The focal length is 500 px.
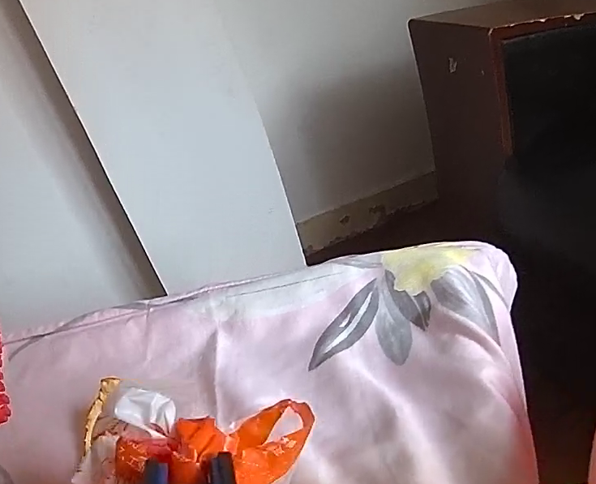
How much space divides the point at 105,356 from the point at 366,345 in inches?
6.40

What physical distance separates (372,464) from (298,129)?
99.3cm

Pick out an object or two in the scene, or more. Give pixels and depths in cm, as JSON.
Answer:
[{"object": "wrapper", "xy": [184, 449], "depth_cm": 11.3}]

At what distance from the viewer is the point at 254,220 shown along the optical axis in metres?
0.901

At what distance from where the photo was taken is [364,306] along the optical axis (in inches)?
10.74

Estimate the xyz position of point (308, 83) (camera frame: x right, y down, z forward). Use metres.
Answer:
(0.035, -0.354, 1.086)

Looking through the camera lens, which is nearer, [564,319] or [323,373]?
[323,373]

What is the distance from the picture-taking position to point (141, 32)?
27.33 inches

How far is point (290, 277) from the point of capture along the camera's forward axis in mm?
289

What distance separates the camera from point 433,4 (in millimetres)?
1110

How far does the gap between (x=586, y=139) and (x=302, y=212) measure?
0.706m

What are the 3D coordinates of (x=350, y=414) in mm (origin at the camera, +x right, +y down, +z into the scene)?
(26, 78, 222)

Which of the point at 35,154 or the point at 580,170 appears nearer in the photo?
the point at 580,170

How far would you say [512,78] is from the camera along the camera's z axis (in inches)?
24.48

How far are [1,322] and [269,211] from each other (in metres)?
0.597

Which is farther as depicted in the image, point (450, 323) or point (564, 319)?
point (564, 319)

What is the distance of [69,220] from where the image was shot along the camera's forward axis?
875 mm

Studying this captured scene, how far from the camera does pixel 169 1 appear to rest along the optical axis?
2.265 ft
